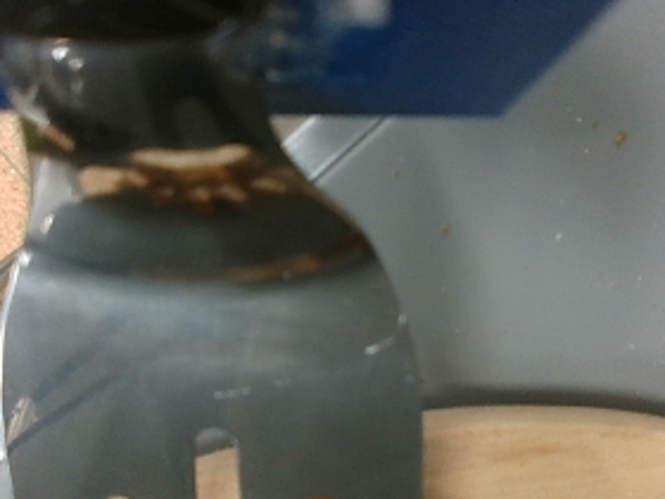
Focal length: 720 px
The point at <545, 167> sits 130 mm from the camera.
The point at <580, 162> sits 130 mm from the camera.
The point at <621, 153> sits 130 mm from the camera.
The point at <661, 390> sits 137 mm from the camera.
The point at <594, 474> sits 122 mm from the camera.
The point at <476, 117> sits 128 mm from the camera.
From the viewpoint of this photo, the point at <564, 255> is 133 mm away.
